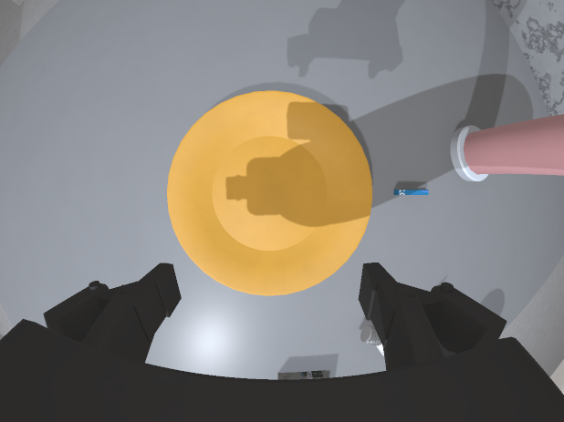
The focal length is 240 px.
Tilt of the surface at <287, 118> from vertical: 66 deg
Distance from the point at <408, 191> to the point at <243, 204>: 21.4 centimetres
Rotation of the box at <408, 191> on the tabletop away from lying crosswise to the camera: 2 deg
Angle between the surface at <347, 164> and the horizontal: 25 deg
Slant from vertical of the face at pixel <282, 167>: 90 deg
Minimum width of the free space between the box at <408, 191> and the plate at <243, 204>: 4.4 centimetres
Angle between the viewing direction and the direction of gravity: 6 deg
